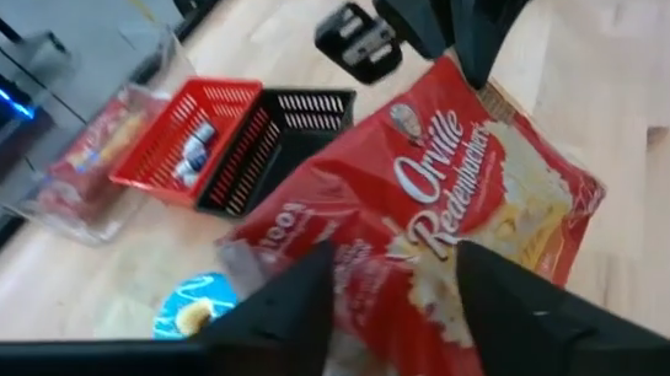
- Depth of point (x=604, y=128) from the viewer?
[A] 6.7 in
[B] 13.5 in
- B
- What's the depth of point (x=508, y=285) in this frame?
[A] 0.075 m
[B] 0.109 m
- A
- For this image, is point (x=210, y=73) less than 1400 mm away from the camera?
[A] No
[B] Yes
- B
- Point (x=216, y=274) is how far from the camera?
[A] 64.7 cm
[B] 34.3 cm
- B
